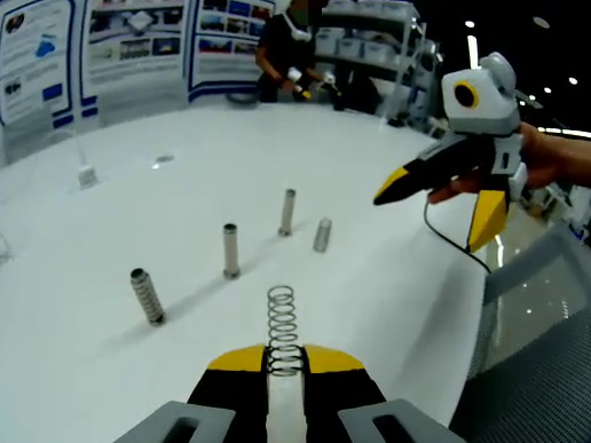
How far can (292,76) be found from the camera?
1.241 m

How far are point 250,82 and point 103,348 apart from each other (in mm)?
2743

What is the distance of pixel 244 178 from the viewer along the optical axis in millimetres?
409

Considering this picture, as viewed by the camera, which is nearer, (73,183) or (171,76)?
(73,183)

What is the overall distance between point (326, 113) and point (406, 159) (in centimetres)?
67.1

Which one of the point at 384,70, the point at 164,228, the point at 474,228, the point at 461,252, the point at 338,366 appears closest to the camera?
the point at 338,366

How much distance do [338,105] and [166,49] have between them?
152.7 centimetres

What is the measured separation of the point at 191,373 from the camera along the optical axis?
0.460 ft

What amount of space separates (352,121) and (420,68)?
2507 millimetres

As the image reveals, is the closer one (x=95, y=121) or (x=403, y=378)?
(x=403, y=378)

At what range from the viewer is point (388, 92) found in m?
2.102

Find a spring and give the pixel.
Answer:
[283, 318]

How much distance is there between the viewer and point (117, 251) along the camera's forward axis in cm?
22.1

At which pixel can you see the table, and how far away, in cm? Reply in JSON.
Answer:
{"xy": [286, 141], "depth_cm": 62.9}

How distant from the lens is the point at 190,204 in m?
0.318

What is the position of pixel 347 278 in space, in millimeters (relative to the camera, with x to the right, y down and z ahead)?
(56, 60, 248)

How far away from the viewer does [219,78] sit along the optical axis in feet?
6.654

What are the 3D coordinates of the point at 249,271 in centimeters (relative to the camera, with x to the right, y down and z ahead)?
(-4.6, 5.0, 23.6)

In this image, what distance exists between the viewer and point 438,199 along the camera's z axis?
229 millimetres
